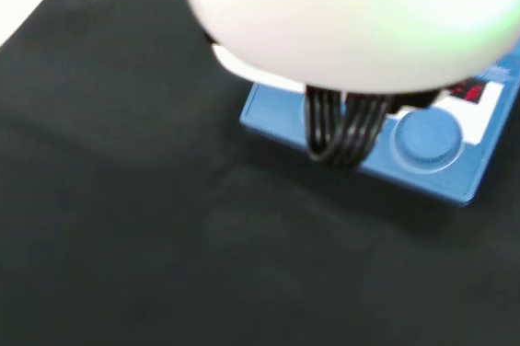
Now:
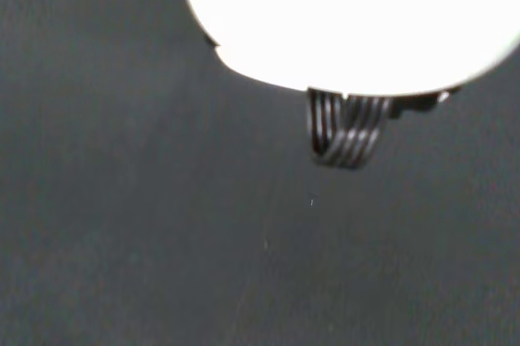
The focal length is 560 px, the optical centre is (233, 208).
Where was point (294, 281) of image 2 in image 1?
out of view
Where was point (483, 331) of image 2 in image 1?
out of view
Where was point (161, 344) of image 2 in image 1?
out of view
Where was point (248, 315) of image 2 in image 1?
out of view
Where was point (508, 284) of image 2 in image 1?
out of view
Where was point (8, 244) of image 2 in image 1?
out of view
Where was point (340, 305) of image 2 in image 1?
out of view
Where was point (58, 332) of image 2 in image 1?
out of view
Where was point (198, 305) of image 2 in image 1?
out of view
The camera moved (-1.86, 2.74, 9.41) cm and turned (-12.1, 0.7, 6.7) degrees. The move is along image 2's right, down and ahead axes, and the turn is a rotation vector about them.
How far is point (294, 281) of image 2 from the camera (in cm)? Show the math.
Same point in image 1: out of view, so can't triangulate
Estimated depth ~ 24.2 cm
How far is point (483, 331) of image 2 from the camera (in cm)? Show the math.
Same point in image 1: out of view, so can't triangulate
Estimated depth ~ 22.5 cm
